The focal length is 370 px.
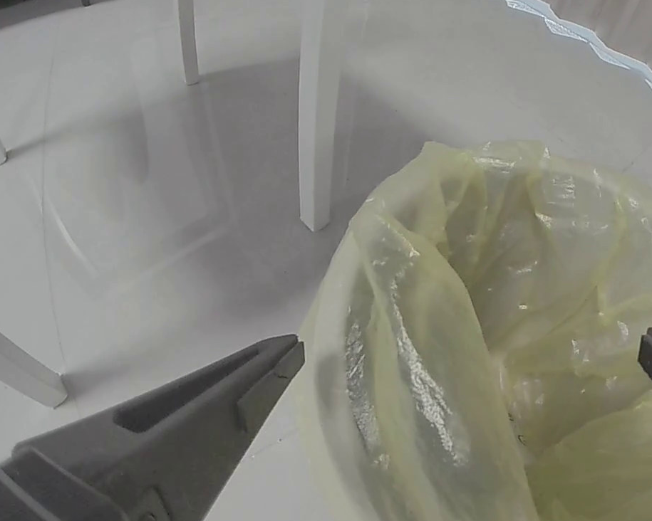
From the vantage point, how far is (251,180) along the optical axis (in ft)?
1.613

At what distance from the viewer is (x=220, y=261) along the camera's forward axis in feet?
1.408

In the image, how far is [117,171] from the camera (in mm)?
492

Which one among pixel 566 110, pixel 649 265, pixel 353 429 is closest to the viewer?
pixel 353 429

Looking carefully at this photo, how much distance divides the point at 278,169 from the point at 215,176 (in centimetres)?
8.3

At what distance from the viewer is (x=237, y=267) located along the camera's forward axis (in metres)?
0.426

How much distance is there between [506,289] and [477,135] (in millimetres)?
434

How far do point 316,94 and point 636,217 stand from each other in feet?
0.855

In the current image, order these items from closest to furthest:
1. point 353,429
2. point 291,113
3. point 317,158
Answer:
1. point 353,429
2. point 317,158
3. point 291,113

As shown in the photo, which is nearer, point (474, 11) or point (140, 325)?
point (140, 325)

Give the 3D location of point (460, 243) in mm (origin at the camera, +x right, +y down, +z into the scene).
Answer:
(70, -8, 190)

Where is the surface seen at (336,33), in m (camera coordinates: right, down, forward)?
(-0.001, -0.171, 0.254)

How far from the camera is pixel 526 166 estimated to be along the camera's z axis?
0.591 feet

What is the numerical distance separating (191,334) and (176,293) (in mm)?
49

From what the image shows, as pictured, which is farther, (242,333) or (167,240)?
(167,240)

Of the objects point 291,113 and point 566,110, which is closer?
point 291,113

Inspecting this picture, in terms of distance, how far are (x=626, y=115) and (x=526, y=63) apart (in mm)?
300

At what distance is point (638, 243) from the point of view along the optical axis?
166mm

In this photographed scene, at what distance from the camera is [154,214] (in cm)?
45.9

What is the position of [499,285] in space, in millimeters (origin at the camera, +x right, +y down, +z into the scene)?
(110, 20, 227)

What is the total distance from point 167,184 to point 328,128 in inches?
10.02

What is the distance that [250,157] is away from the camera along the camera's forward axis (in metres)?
0.514

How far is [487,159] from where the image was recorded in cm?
18.1
